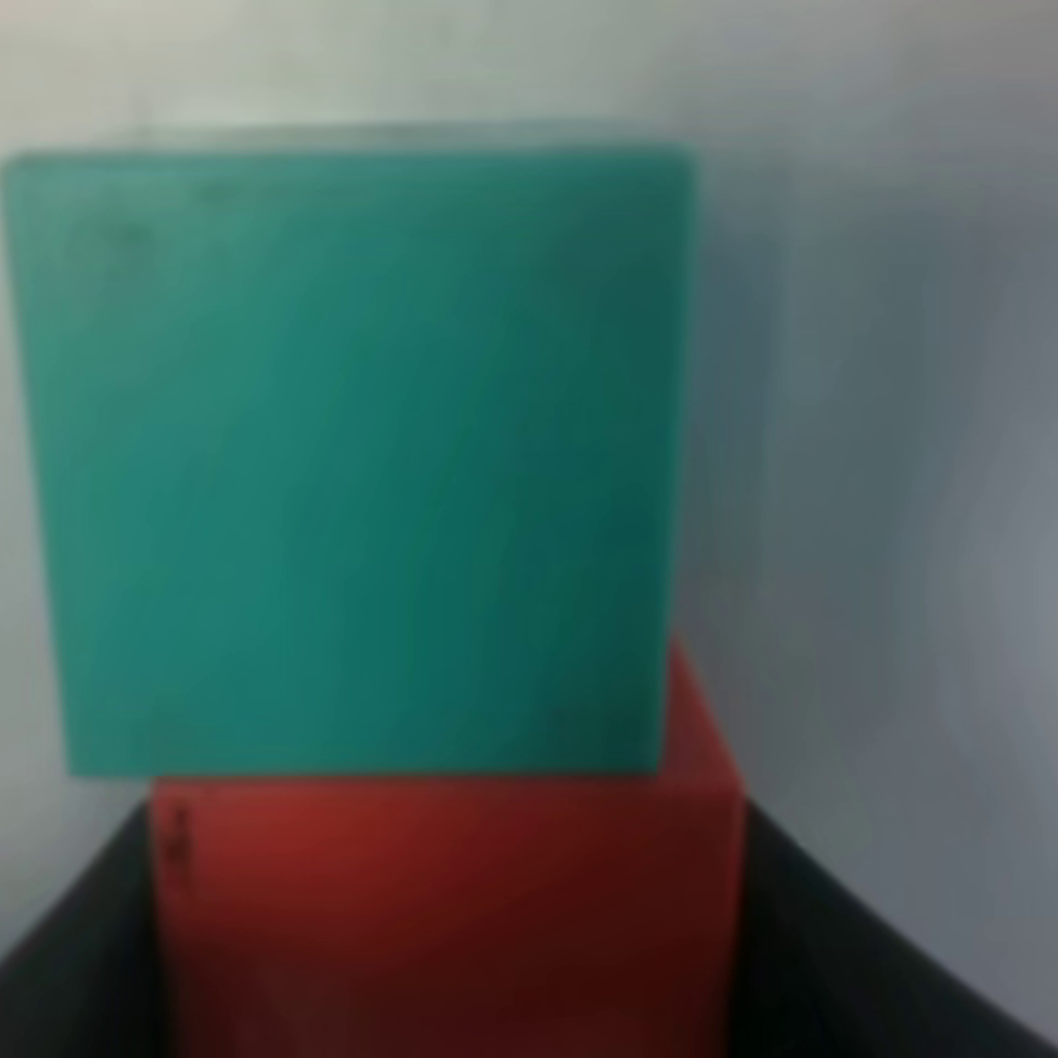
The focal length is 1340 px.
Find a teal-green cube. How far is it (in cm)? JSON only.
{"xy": [355, 452], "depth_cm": 8.2}
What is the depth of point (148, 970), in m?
0.098
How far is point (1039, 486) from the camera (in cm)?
12.2
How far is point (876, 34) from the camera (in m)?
0.109
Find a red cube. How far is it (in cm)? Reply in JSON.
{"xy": [441, 913], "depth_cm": 9.5}
